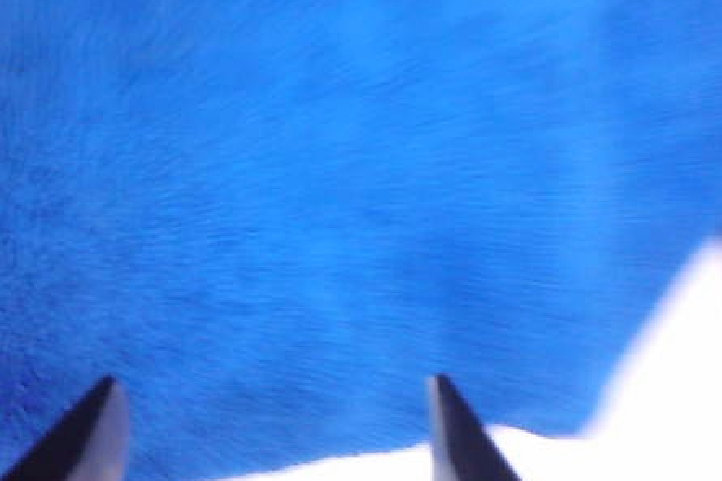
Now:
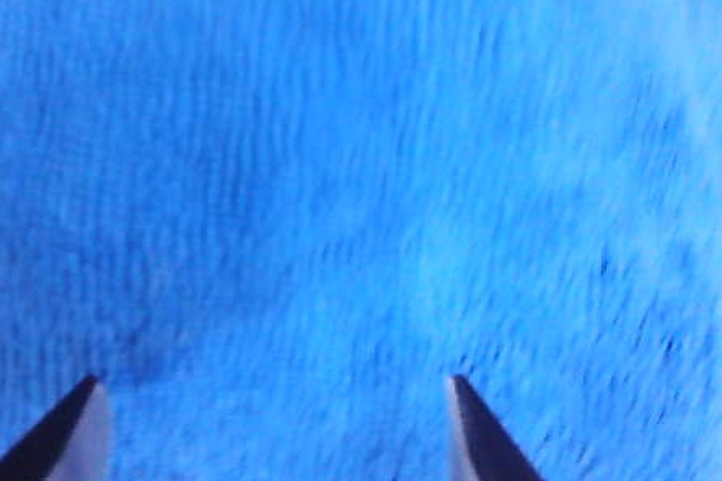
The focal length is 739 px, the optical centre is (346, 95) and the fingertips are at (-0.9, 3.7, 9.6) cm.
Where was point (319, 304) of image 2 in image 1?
[273, 35]
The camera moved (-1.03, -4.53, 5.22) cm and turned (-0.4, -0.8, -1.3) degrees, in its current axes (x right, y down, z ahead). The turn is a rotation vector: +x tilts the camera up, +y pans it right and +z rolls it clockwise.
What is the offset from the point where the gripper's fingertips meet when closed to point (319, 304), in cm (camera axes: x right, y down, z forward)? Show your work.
Match in image 1: (273, 35)
Lens distortion: small
With the camera's turn undone = (273, 35) rotated by (0.4, 0.8, 1.3) degrees = (285, 28)
Disparity in y = 28 - 304 = -276 px
Pixels from centre = 28 - 95 = -67 px
Depth = (focal length × move down - pixels from centre × move ahead) / disparity = (739 × (-4.53) - (-67) × 5.22) / (-276) = (-3347.67 - (-349.74)) / (-276) = -2997.93 / (-276) = 10.9 cm
Right of the camera = (x - centre x) × depth / focal length = (319 - 346) × 10.9 / 739 = -0.4 cm
Down from the camera = (y - centre y) × depth / focal length = (304 - 95) × 10.9 / 739 = 3.1 cm
From the fingertips = (right, down, depth) - fingertips = (-0.4, 3.1, 10.9) - (-0.9, 3.7, 9.6) = (0.5, -0.6, 1.3) cm
Between the fingers? maybe
